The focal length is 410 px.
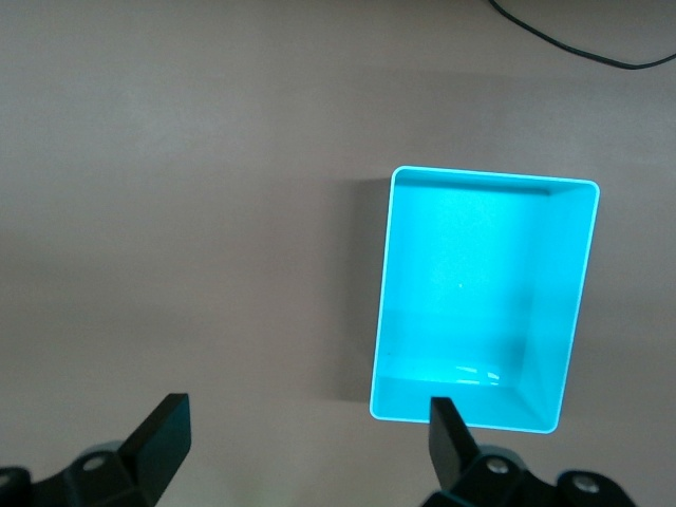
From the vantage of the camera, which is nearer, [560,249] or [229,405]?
[560,249]

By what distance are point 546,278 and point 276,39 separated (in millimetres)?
468

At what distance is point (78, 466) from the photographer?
10.3 centimetres

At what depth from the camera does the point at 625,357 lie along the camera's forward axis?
56.5cm

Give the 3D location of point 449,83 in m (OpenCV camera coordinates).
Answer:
(0.139, -0.219, 0.520)

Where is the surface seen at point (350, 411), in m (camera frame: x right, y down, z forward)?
(0.014, 0.229, 0.597)

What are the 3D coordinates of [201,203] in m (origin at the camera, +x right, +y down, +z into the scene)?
(-0.191, -0.071, 0.558)

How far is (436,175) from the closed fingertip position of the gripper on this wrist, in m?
0.374

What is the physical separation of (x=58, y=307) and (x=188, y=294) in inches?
7.75

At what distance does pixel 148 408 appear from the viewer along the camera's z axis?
61.0cm

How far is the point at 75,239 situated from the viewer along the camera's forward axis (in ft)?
1.880

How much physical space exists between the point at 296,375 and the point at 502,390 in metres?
0.295

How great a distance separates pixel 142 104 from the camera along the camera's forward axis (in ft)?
1.770

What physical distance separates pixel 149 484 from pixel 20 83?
0.637 m

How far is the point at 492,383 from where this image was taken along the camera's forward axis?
1.922ft

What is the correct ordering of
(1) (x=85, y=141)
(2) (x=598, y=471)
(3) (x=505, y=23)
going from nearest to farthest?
(3) (x=505, y=23)
(1) (x=85, y=141)
(2) (x=598, y=471)

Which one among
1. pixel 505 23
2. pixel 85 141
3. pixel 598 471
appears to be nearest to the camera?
pixel 505 23

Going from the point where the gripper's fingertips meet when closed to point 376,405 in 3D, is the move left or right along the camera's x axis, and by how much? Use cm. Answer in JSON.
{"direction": "right", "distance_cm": 5.7}

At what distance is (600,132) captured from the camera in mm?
522

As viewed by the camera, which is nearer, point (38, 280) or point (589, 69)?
point (589, 69)

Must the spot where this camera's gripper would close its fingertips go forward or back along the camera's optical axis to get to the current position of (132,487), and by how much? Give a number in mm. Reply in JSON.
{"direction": "back", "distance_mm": 68}

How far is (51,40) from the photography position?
531mm

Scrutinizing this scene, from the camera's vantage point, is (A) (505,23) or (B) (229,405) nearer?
(A) (505,23)

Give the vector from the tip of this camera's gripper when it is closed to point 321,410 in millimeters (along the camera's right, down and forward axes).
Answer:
(-17, 168, 435)

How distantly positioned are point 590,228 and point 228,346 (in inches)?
19.29

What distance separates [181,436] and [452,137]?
1.602 ft

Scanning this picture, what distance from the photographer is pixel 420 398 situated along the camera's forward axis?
546 mm
